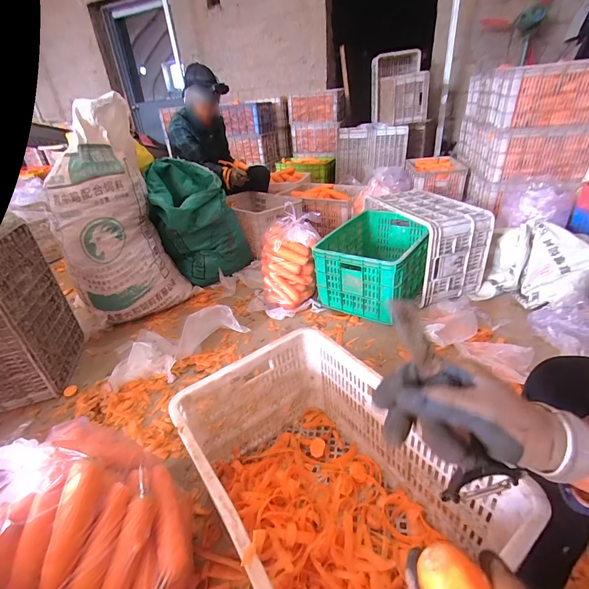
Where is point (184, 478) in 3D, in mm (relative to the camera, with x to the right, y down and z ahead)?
(-261, 438, 778)

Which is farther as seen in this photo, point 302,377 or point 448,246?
point 448,246

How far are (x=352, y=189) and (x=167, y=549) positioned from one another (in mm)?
1940

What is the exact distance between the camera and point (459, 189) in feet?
7.423

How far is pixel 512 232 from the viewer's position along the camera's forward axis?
1.167 meters

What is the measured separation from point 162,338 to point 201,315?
0.490 ft

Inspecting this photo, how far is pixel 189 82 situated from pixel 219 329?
4.510 feet

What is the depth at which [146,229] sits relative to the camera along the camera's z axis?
1.330 metres

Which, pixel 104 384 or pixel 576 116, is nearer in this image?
pixel 104 384

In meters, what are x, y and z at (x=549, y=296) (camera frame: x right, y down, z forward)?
(0.841, 0.005, 1.081)

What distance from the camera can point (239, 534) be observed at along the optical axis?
425 millimetres

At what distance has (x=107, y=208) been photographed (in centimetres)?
117.5

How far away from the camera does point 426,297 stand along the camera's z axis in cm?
124.5

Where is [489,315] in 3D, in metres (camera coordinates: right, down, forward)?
(0.710, 0.076, 1.191)

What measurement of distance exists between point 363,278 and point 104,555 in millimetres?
971

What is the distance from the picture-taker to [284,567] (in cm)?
57.4

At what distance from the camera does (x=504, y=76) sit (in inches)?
68.12

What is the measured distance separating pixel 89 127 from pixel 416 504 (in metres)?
1.449

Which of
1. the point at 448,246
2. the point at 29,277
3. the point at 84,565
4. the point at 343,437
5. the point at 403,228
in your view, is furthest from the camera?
the point at 403,228

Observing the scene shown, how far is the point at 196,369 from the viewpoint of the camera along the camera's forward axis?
3.549ft

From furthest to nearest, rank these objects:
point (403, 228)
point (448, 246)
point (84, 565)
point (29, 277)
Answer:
point (403, 228) → point (448, 246) → point (29, 277) → point (84, 565)

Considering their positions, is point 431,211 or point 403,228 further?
point 403,228

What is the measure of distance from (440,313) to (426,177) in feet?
4.585
